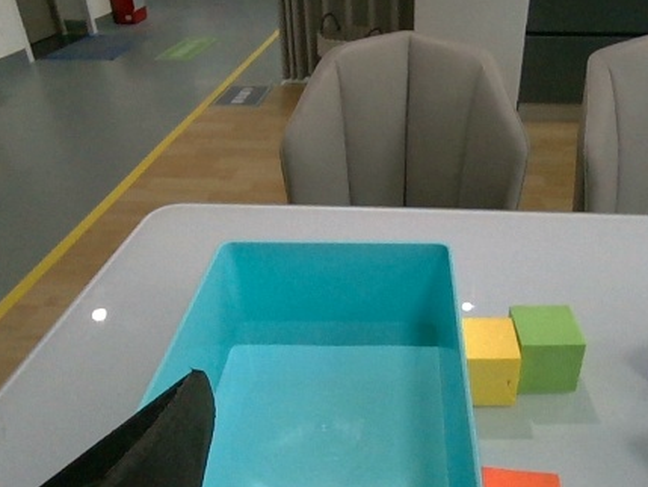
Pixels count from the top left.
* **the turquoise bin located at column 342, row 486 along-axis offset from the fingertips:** 25.6 centimetres
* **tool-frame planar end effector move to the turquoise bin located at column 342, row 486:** left: 5.0 centimetres; down: 32.6 centimetres
